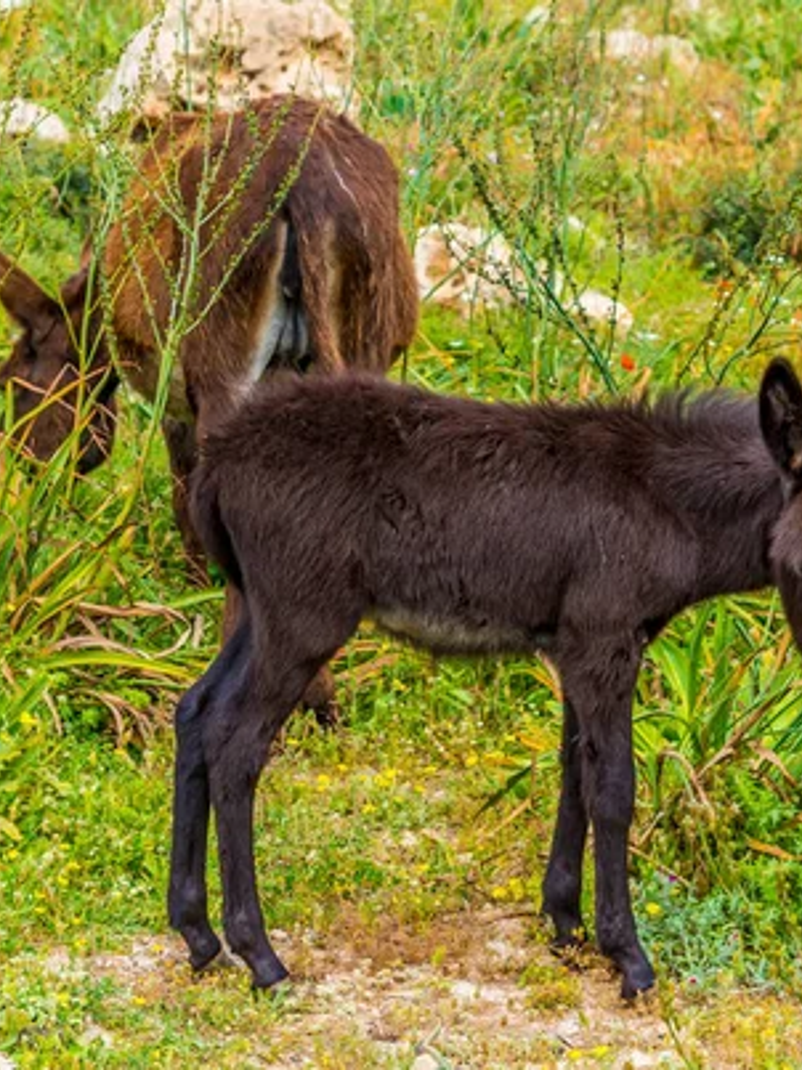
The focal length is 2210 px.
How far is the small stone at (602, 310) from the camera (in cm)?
1046.1
